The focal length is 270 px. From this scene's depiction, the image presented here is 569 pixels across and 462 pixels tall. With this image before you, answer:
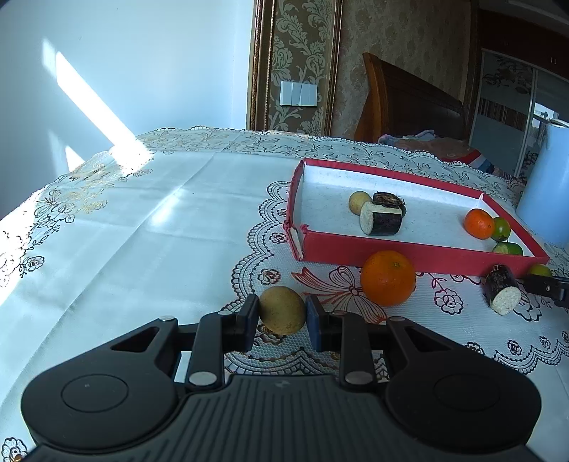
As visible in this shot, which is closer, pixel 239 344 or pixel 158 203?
pixel 239 344

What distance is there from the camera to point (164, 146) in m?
0.508

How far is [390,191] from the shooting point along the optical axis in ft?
1.210

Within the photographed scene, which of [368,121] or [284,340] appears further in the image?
[368,121]

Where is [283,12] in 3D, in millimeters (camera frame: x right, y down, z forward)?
(5, -766, 671)

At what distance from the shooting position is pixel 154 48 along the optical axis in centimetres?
58.2

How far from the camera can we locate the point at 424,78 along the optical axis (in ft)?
4.778

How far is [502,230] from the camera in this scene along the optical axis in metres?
0.269

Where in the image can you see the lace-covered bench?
(142, 231)

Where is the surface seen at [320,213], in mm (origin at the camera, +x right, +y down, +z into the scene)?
(44, -26, 299)

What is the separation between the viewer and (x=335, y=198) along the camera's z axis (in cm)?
33.7

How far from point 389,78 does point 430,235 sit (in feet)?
3.967

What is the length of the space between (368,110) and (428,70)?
3.100 feet

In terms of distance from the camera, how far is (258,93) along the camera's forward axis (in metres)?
0.787

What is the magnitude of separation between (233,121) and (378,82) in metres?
0.747

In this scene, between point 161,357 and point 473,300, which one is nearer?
point 161,357

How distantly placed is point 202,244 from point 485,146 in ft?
12.889

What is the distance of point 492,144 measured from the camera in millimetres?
2584
